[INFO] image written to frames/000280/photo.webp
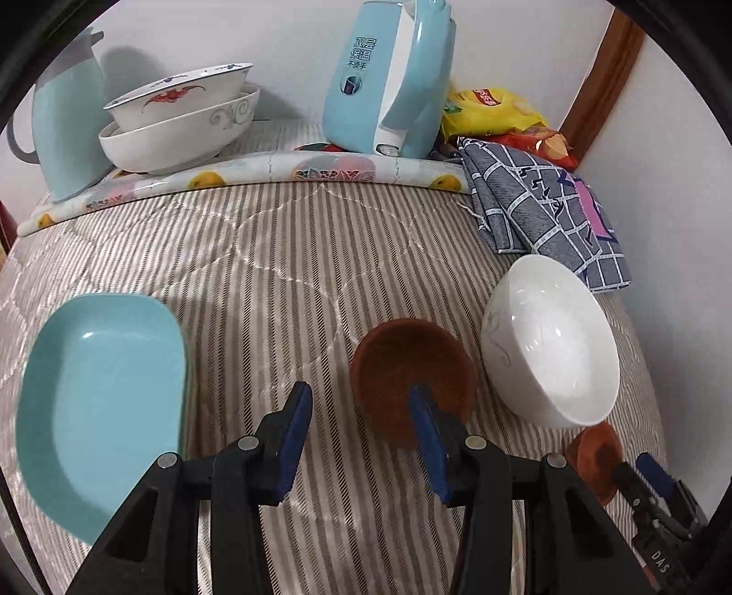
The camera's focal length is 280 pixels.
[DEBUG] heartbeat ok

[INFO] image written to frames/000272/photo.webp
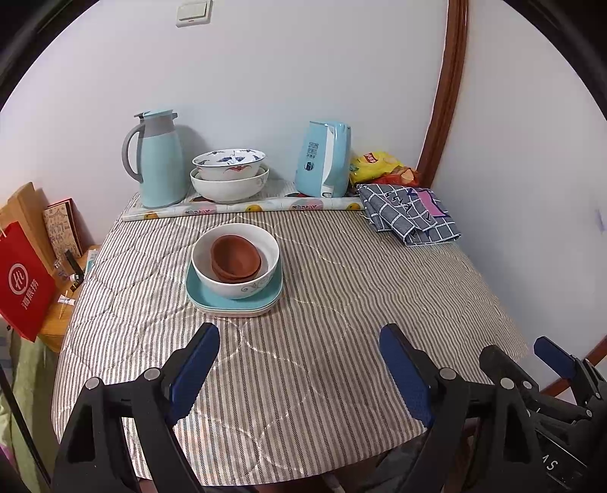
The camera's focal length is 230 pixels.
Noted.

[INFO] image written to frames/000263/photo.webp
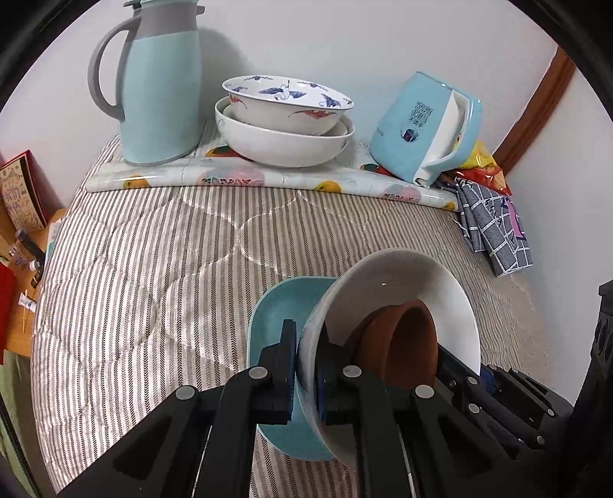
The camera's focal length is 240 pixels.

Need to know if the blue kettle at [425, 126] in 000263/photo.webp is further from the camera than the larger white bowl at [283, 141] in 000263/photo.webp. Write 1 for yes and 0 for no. 1
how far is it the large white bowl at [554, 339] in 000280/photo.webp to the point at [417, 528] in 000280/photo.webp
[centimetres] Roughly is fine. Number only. 17
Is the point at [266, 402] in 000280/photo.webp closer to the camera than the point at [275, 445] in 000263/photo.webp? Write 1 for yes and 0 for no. 0
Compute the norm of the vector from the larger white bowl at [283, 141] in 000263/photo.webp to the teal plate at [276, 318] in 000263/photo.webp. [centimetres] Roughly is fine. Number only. 18
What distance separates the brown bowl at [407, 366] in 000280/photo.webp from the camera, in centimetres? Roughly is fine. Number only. 16
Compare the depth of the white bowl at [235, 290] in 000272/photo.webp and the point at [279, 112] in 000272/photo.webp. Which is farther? point at [279, 112] in 000272/photo.webp
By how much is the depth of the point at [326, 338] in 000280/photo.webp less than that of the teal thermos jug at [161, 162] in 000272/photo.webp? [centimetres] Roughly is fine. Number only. 26
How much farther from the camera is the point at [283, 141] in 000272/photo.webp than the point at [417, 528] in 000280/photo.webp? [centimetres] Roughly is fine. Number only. 49
